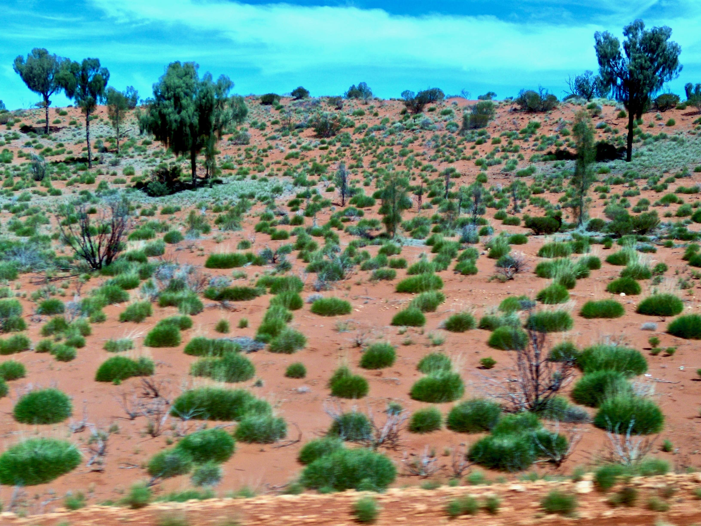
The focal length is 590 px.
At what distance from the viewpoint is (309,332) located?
43.8ft

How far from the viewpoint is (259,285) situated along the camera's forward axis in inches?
674

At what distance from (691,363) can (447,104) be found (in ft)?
179

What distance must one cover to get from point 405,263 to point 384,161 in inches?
1152

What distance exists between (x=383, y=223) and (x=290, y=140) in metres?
32.2

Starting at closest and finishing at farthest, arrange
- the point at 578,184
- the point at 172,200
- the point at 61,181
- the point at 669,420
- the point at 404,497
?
the point at 404,497
the point at 669,420
the point at 578,184
the point at 172,200
the point at 61,181

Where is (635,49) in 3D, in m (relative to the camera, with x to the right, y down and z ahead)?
(18.41, -13.82, 38.19)

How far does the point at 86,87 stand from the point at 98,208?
16394 mm

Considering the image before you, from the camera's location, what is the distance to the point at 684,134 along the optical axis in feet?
143

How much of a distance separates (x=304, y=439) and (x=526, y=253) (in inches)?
579

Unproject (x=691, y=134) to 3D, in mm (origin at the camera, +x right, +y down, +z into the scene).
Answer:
(24867, -9397, 43125)

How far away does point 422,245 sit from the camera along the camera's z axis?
78.7 ft

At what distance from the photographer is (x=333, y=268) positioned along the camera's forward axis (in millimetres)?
18219

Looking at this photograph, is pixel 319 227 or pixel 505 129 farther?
pixel 505 129

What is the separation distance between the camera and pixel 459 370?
33.8 feet

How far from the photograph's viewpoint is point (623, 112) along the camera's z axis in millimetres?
48906

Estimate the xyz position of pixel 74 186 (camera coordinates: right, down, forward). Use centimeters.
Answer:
(-1932, -536, 4134)

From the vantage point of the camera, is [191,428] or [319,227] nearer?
[191,428]

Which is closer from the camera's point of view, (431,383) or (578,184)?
(431,383)

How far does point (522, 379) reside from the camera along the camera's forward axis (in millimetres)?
9312

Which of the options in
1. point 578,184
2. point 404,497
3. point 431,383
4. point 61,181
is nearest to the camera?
point 404,497

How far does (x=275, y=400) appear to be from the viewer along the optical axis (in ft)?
31.0

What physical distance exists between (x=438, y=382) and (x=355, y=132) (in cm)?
4995
